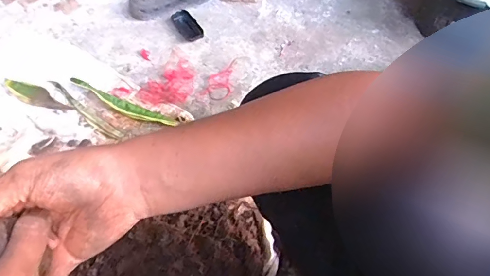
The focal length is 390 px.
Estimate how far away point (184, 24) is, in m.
1.05
